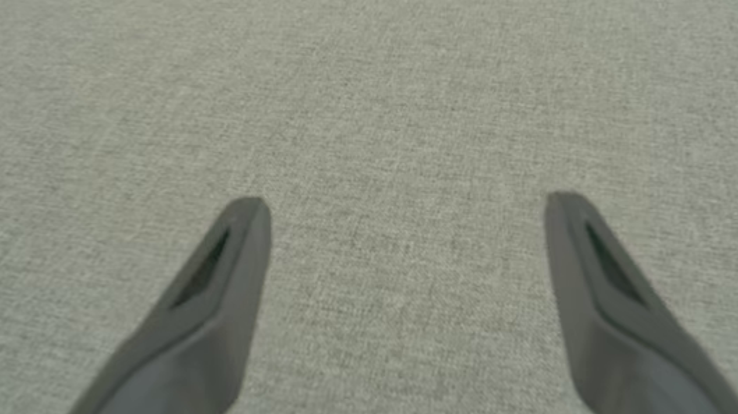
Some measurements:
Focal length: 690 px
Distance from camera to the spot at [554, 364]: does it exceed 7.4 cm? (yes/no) yes
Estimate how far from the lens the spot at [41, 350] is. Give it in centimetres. 17.2 cm
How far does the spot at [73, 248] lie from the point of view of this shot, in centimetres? 19.5 cm
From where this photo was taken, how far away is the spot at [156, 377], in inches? 3.1 in
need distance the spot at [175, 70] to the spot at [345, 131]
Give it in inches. 3.1 in
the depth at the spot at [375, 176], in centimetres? 20.9 cm
